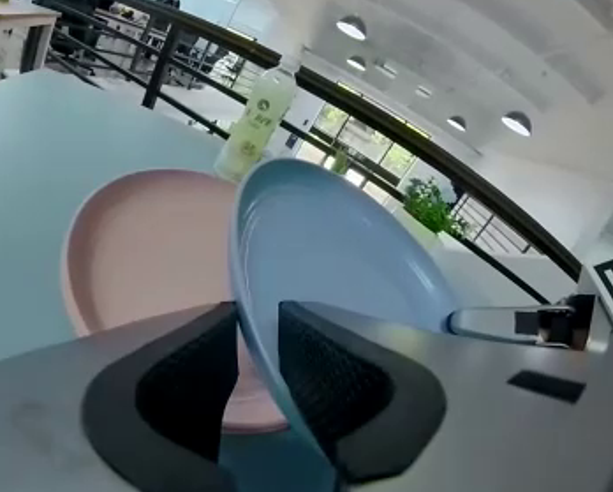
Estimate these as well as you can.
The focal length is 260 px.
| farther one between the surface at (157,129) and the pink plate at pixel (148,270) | surface at (157,129) |
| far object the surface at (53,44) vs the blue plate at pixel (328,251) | surface at (53,44) |
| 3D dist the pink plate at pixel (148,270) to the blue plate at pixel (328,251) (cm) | 14.1 |
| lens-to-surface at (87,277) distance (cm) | 14.8 |
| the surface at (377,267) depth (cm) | 22.1 |
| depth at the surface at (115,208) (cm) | 19.1 |
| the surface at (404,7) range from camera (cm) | 346.7 |
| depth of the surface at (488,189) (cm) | 93.3 |
